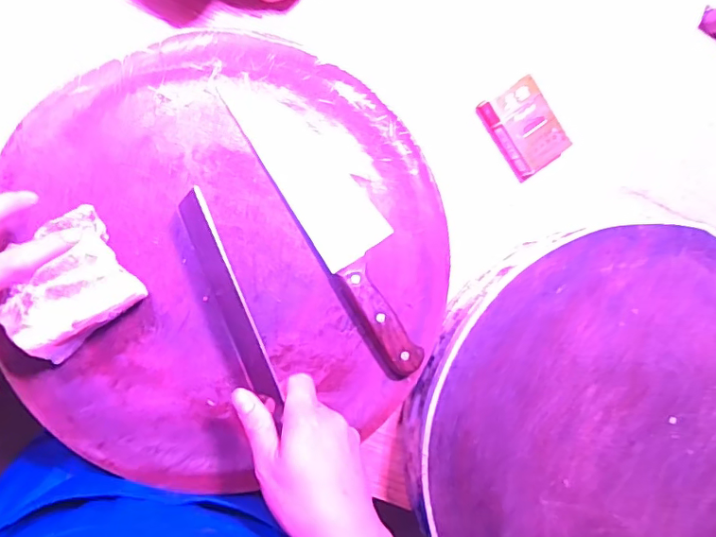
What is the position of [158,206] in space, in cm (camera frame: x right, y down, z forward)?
(-17.2, -5.3, 44.7)

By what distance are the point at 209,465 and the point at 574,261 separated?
1.209ft

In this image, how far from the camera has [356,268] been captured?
465 millimetres

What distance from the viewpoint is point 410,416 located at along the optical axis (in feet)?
1.64

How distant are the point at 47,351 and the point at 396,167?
0.33 metres

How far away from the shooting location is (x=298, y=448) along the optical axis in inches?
14.15

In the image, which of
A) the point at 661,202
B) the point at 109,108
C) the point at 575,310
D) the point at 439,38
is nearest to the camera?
the point at 109,108

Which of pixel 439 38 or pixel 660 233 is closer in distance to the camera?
pixel 660 233

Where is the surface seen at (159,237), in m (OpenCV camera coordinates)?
(-0.171, -0.027, 0.447)

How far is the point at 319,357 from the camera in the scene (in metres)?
0.47

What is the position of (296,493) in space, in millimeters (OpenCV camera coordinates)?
(-41, 148, 346)

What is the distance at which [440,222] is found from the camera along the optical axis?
0.49 meters

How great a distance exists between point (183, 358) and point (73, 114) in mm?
225

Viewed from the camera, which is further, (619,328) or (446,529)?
(619,328)

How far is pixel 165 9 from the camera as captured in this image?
0.48m

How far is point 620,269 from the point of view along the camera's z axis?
490 mm

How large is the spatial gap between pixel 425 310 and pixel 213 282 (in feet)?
0.64

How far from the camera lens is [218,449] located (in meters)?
0.45

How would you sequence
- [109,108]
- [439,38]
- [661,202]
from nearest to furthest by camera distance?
[109,108]
[661,202]
[439,38]

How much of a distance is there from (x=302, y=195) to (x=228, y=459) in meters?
0.24

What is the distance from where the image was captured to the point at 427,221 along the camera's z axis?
493 millimetres

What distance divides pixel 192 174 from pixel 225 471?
25.9 centimetres

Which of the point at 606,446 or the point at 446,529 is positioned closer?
the point at 446,529
